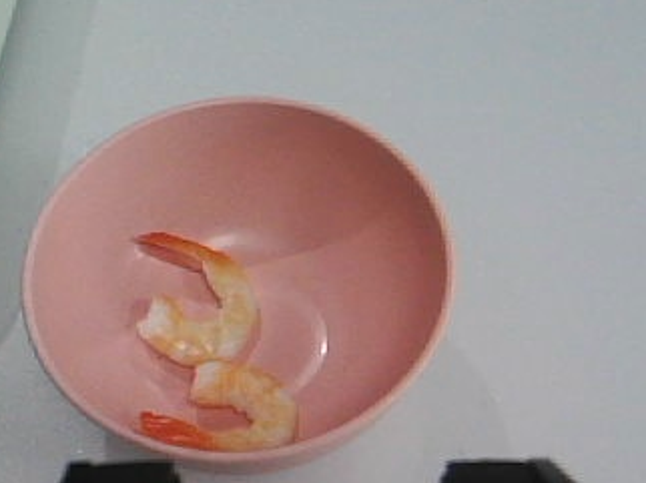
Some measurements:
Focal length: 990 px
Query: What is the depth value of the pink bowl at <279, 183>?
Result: 359mm
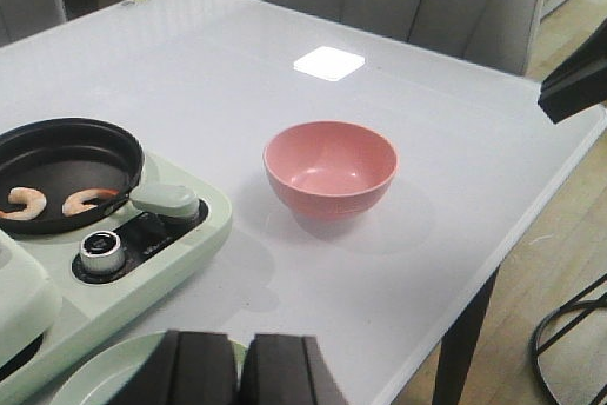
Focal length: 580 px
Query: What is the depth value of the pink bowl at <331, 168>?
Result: 633mm
